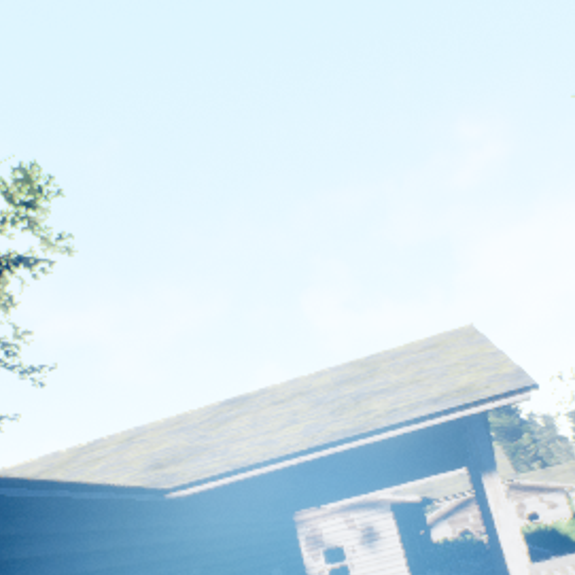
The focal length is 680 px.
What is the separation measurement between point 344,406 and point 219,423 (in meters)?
2.91

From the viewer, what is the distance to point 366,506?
25.1 m

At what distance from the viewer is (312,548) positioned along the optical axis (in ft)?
82.2

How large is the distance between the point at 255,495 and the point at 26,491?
608cm

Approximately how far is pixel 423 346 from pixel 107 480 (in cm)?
603

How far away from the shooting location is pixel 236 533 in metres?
13.1

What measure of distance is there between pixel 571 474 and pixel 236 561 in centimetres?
5357

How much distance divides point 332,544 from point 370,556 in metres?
1.57

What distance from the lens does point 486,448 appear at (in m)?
7.44

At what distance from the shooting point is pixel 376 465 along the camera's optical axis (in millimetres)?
11153

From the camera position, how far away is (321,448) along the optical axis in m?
7.38

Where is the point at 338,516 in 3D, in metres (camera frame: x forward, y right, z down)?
(25.21, 1.99, 9.05)

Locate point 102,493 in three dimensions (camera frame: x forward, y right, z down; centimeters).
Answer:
(643, -181, 205)

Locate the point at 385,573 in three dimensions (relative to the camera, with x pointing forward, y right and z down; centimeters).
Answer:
(2405, 372, 1096)

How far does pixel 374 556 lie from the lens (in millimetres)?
24366

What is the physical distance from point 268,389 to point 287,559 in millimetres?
5232

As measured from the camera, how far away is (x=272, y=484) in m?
10.0

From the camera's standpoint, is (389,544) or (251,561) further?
(389,544)

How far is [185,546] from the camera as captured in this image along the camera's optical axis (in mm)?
10598
